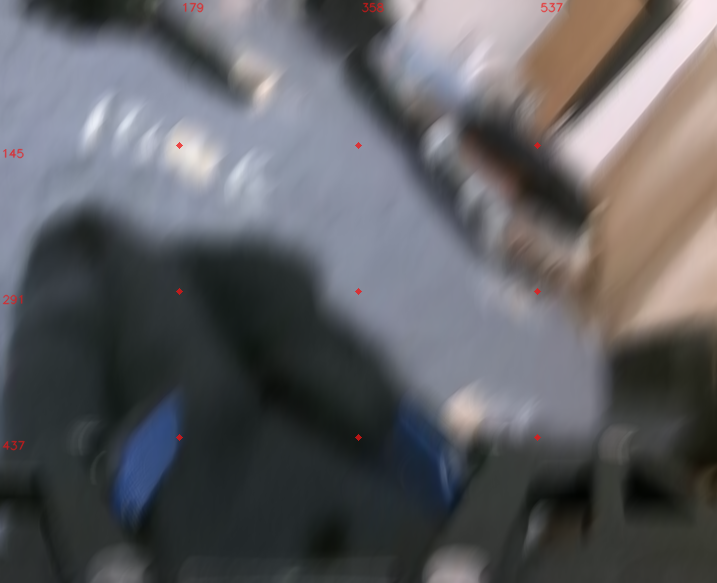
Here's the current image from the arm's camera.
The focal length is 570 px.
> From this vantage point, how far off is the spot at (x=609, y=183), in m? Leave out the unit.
1.712
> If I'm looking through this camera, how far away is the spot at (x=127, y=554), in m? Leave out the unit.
0.061
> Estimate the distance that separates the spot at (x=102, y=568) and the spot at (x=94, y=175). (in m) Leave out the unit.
0.383
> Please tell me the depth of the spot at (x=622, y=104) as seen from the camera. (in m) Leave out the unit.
1.764
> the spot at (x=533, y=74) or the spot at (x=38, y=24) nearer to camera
spot at (x=38, y=24)
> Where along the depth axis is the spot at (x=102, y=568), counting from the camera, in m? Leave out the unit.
0.057
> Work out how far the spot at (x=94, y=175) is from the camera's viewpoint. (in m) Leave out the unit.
0.382
